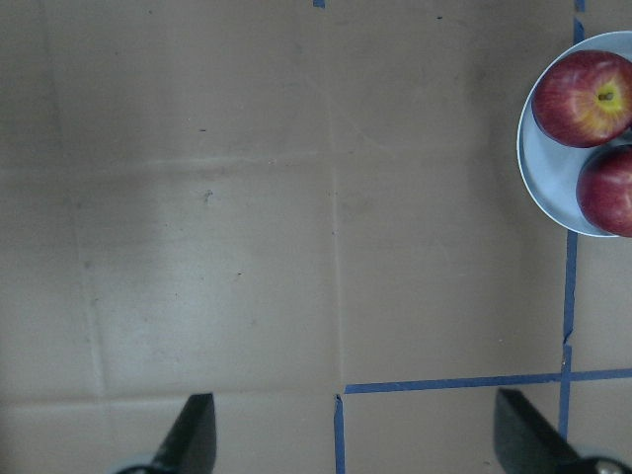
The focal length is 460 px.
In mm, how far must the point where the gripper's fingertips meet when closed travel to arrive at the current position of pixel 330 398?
326

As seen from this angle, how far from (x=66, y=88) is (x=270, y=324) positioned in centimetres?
28.9

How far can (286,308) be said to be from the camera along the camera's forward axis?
452 millimetres

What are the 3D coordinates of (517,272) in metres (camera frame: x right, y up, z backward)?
(0.196, -0.033, -0.447)

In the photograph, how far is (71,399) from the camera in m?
0.465

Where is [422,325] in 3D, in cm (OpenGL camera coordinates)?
(10.4, -8.6, -45.6)

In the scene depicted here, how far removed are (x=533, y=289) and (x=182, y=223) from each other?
348 mm

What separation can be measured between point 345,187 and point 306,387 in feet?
0.677

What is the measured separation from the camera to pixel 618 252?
0.446 m

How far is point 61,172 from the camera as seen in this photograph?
0.428 metres

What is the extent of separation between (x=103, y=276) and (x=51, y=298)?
0.187ft

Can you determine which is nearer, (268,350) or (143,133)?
(143,133)

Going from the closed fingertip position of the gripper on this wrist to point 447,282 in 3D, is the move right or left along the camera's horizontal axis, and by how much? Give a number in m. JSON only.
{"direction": "right", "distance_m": 0.116}

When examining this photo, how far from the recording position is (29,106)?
418 mm

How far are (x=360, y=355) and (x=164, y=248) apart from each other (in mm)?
220

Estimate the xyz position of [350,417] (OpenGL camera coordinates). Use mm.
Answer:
(34, -184, -473)

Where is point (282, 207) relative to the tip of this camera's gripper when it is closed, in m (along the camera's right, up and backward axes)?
(-0.045, 0.087, -0.275)

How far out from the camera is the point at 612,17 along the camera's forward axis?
409 mm

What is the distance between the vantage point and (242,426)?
473mm

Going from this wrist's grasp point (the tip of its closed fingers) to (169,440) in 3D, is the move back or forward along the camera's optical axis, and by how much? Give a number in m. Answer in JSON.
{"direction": "back", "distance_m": 0.044}

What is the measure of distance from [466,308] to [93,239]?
0.369 metres

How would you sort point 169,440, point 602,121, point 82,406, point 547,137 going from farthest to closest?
point 82,406 > point 547,137 > point 602,121 > point 169,440

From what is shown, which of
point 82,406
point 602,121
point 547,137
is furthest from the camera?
point 82,406

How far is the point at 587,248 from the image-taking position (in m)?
0.444

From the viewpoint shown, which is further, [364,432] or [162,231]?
[364,432]

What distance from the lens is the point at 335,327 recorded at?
456 millimetres
